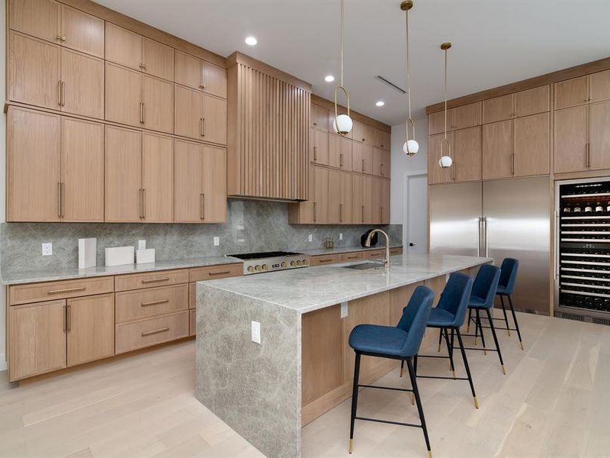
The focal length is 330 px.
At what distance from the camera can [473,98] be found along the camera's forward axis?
5236 mm

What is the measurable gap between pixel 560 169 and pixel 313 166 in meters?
3.39

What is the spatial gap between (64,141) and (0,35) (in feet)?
3.46

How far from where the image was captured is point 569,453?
1867 millimetres

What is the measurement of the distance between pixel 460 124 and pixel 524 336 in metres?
3.32

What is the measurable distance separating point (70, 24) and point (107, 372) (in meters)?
3.05

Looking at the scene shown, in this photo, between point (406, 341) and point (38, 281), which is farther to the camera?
point (38, 281)

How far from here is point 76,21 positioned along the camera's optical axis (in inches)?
117

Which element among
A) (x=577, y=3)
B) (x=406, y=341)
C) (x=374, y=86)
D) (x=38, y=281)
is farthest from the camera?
(x=374, y=86)

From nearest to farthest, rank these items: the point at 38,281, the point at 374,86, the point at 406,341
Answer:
the point at 406,341 → the point at 38,281 → the point at 374,86

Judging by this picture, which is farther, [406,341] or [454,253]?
[454,253]

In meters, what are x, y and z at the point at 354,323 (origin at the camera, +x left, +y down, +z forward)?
(-0.37, 0.70, 2.50)

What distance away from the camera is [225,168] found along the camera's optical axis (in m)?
4.12

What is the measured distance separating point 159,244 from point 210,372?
6.70ft

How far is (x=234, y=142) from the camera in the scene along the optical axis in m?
4.03

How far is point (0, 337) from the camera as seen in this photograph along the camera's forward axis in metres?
2.91

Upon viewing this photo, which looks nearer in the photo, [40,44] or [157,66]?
[40,44]

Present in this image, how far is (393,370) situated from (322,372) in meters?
0.96

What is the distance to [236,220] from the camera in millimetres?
4637

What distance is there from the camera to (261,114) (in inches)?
167

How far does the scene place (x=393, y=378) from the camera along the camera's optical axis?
2755 millimetres

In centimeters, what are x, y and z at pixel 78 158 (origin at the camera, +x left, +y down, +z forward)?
(202, -63, 299)

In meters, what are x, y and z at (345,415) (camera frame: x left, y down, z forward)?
(-0.27, 1.23, 2.22)
